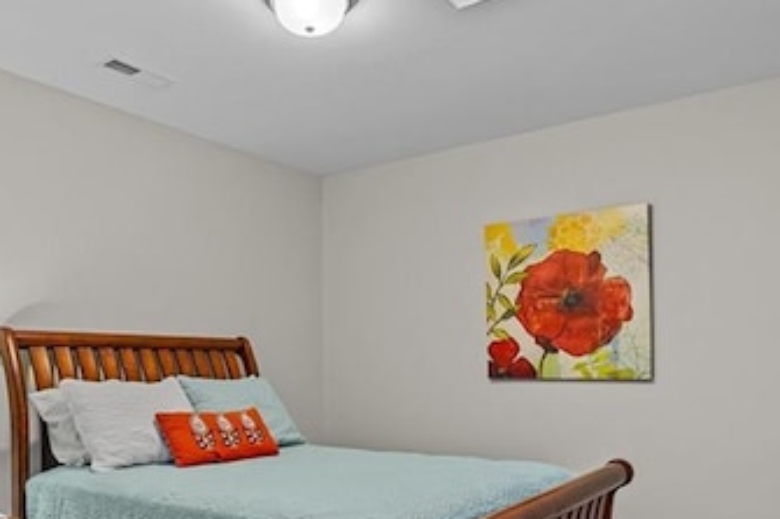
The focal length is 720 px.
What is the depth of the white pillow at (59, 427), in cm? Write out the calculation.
Edges: (43, 389), (74, 467)
True size ≈ 36.1 cm
Size in the image = √((74 - 43)² + (467 - 389)²) = 84 px
Depth = focal length × true size / size in the image = 720 × 36.1 / 84 = 309.4 cm
